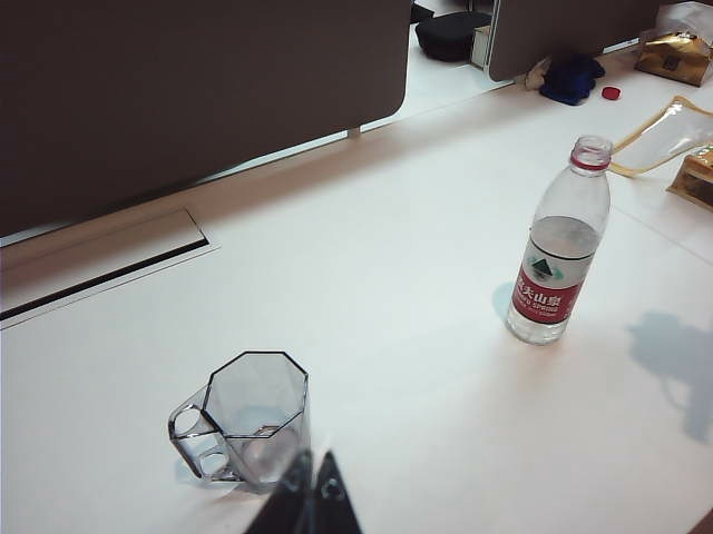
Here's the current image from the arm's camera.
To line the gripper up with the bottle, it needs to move 7.1 inches to the right.
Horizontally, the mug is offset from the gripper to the left.
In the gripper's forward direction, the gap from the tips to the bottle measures 13.6 inches.
